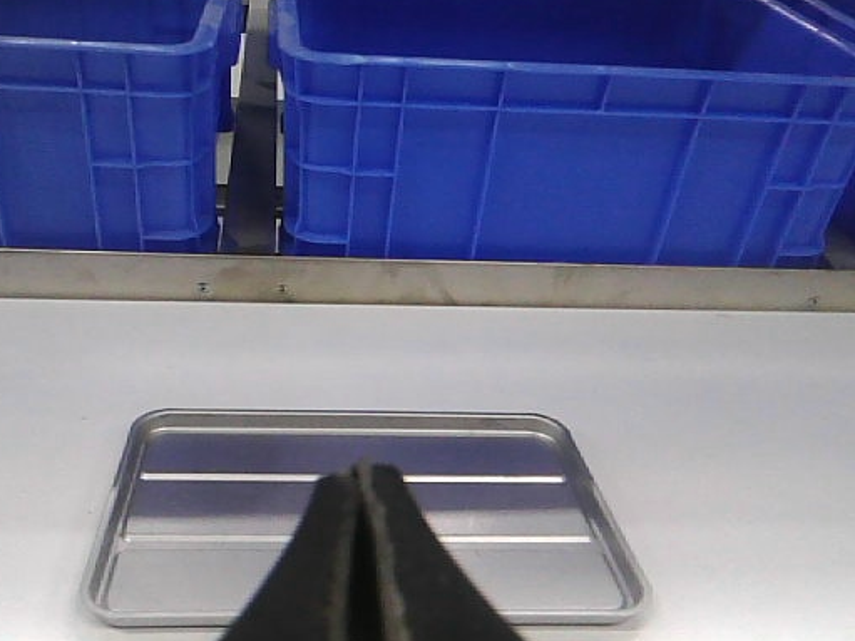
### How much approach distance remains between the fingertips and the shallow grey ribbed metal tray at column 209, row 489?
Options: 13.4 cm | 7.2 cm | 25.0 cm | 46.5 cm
25.0 cm

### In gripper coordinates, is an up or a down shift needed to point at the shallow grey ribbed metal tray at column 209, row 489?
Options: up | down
down

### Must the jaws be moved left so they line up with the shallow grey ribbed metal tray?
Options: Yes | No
Yes

